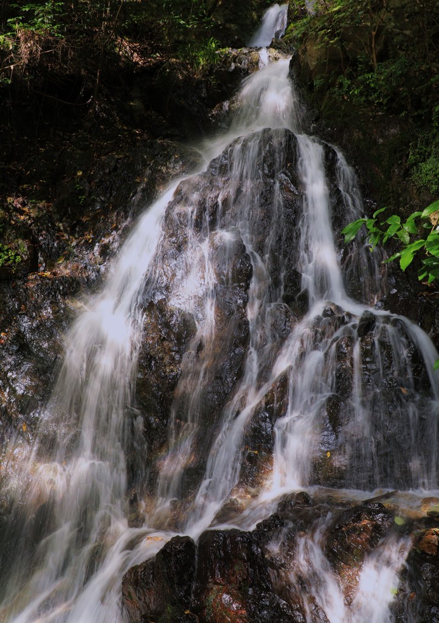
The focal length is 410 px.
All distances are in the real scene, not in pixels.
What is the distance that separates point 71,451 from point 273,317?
306 centimetres

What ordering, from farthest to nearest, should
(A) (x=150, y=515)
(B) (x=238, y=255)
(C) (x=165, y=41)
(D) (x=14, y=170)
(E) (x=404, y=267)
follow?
(C) (x=165, y=41) → (D) (x=14, y=170) → (B) (x=238, y=255) → (A) (x=150, y=515) → (E) (x=404, y=267)

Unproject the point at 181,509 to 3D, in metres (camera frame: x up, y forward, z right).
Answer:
(-2.16, 4.45, -0.41)

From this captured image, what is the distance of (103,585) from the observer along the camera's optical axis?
3.88 metres

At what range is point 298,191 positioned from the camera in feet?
21.6

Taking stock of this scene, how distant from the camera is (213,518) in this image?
416 centimetres

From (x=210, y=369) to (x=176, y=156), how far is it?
4.65m

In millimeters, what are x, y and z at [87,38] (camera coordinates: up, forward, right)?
(5555, 8312, -2694)

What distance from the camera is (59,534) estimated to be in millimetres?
4566

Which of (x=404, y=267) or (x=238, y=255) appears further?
(x=238, y=255)

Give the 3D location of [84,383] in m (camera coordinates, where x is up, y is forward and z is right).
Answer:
(-0.97, 5.47, -1.81)

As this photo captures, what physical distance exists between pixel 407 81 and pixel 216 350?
18.3 ft

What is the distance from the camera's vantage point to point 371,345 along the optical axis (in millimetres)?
4703

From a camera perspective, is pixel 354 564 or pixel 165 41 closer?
pixel 354 564

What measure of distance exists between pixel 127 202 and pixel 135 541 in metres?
5.35

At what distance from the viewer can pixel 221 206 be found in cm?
657

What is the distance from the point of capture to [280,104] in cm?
888

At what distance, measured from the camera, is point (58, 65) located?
26.9 ft

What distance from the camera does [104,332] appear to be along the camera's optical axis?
579 cm

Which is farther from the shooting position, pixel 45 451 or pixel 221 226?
pixel 221 226

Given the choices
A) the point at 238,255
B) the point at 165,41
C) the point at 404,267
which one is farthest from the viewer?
the point at 165,41

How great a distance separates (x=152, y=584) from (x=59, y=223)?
5749mm

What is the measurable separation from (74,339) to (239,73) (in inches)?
310
